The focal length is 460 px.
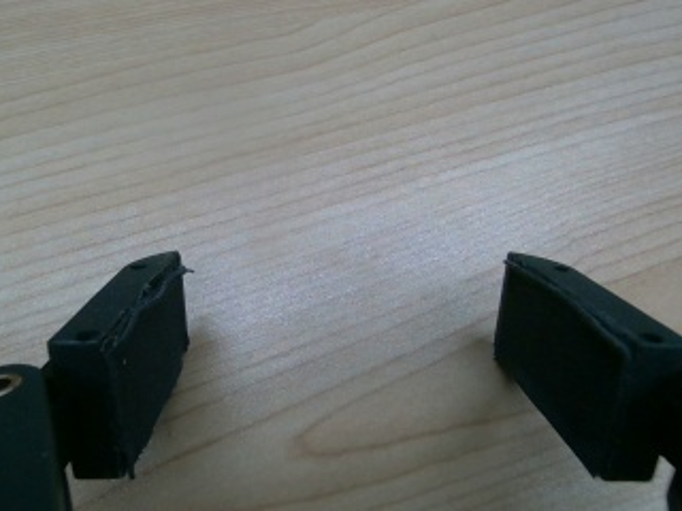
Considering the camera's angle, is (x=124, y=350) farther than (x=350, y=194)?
No

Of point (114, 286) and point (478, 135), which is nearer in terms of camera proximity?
point (114, 286)

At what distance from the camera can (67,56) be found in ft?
0.477

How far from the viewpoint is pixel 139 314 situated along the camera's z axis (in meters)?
0.068

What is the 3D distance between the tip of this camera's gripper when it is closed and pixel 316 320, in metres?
0.011

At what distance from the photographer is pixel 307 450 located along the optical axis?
0.094m

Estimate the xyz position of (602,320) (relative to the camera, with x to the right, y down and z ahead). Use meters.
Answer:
(0.037, 0.009, 0.070)

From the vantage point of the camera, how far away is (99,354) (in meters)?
0.059

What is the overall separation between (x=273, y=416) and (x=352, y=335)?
0.99 inches

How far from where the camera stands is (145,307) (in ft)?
0.230

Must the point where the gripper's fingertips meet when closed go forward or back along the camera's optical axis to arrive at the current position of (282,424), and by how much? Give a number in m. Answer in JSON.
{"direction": "back", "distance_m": 0.018}

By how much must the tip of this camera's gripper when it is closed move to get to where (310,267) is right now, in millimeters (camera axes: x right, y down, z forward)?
(-6, -5, 1)

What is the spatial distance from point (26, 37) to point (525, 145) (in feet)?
0.550

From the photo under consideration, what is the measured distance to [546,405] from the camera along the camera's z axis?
81 millimetres

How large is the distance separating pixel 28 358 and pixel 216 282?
0.148ft

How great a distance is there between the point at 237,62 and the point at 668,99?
0.137m

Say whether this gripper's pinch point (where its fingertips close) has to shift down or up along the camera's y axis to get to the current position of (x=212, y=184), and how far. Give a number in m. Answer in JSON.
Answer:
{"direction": "up", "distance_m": 0.027}

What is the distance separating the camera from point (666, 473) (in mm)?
87

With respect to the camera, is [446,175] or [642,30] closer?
[446,175]

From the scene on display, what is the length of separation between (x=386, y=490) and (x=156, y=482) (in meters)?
0.045

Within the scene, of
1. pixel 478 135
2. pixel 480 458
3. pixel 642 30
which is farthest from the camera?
pixel 642 30

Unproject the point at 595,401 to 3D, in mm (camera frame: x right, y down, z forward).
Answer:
(36, 21, 70)

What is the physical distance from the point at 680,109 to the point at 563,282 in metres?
0.112

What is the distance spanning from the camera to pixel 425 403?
101mm

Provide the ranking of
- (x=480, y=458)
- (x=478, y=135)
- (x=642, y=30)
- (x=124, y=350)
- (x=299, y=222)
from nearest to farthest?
(x=124, y=350)
(x=480, y=458)
(x=299, y=222)
(x=478, y=135)
(x=642, y=30)

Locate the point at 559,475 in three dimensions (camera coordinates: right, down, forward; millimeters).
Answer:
(43, 44, 97)

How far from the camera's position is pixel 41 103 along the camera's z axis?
13.4cm
